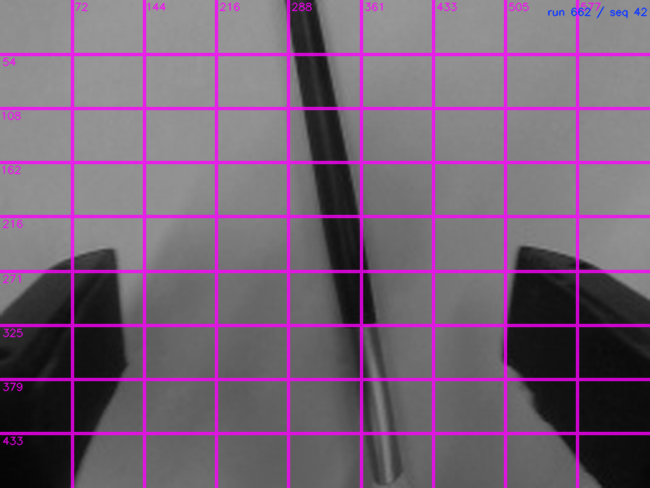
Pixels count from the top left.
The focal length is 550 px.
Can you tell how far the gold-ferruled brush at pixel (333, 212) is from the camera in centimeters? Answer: I'd estimate 12.3 cm.
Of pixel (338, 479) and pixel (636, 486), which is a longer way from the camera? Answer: Pixel (338, 479) is deeper.
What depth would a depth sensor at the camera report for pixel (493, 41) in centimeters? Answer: I'd estimate 13.1 cm.
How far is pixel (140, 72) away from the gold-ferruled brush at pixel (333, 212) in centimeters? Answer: 5.3 cm
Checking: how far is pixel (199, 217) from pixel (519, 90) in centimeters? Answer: Looks like 7.9 cm.
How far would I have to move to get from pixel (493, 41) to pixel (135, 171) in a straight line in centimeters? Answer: I get 8.7 cm.
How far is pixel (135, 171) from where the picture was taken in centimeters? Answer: 12.0 cm or so.
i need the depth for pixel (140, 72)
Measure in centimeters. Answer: The depth is 11.9 cm.
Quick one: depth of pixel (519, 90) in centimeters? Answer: Somewhere near 13.2 cm.
